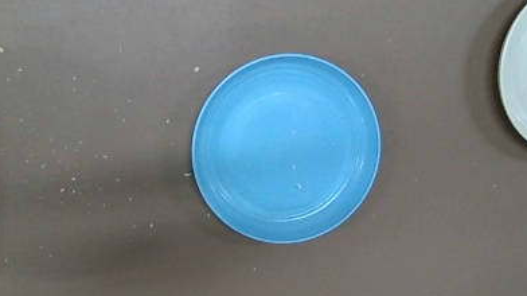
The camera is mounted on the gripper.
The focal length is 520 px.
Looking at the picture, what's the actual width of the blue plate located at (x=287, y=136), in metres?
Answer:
0.198 metres.
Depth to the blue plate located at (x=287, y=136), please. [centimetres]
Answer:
55.5 centimetres.
